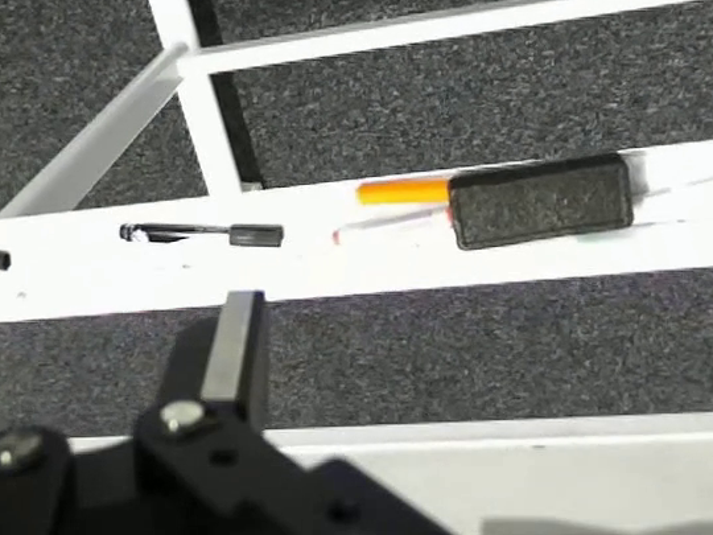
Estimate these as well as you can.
> Pixel (334, 337) nearer to the lens than pixel (453, 45)?
No
> How do pixel (567, 135) and pixel (545, 184) compare, which is closer to the camera?
pixel (545, 184)
> delta depth pixel (69, 295) vs pixel (551, 514)? (in cm) Number only.
31
> I want to know how far pixel (466, 73) is from the camera. (in cm) Number only.
145
> Calculate the distance from pixel (69, 295) to pixel (334, 337). (in cm) Number only.
104
> How far is pixel (453, 45) away from pixel (567, 135)? (in cm) Number only.
24
